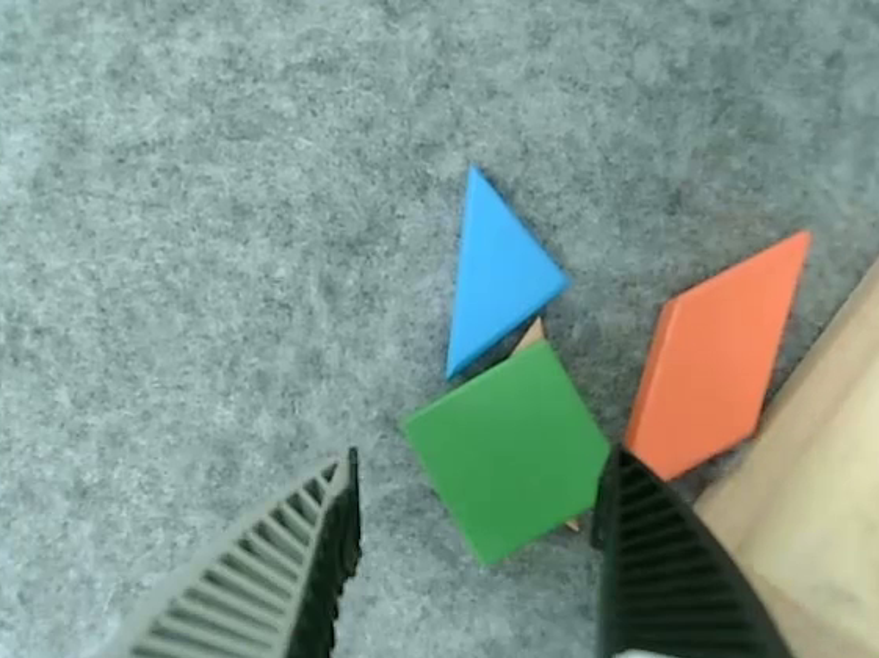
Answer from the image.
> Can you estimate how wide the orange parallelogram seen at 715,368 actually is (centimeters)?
2.4 cm.
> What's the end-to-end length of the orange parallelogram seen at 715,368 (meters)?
0.044 m.
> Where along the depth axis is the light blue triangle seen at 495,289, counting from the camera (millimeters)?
140 mm.
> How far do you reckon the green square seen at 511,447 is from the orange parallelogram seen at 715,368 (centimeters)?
4.5 cm.
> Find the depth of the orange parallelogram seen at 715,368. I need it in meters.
0.143 m.
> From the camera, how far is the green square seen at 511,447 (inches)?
5.3 in.
